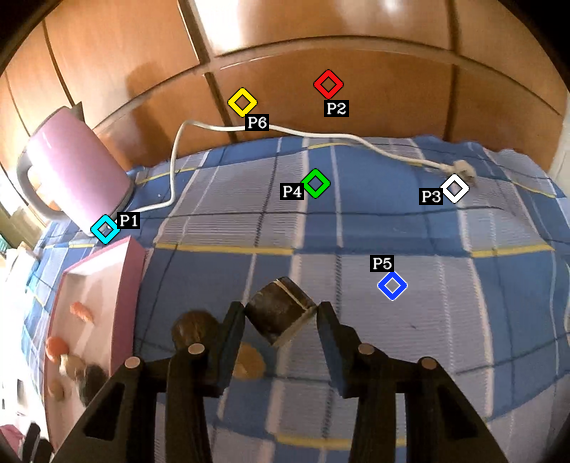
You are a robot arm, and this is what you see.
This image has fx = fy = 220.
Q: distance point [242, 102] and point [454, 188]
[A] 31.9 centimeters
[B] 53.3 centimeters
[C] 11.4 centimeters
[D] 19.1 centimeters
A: A
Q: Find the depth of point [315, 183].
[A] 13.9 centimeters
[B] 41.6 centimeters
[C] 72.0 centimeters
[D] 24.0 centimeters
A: D
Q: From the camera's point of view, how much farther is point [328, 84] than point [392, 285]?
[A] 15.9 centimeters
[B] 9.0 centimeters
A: B
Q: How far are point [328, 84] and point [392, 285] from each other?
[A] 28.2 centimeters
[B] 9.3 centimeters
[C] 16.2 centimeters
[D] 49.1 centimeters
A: A
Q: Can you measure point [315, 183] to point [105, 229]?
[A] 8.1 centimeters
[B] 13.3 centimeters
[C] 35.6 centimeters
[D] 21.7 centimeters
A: C
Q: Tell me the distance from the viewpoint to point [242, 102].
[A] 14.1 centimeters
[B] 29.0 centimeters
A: B
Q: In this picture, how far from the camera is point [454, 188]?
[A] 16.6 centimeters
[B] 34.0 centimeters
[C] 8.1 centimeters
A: A
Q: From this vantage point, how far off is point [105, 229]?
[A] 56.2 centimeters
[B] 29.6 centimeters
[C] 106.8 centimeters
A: B
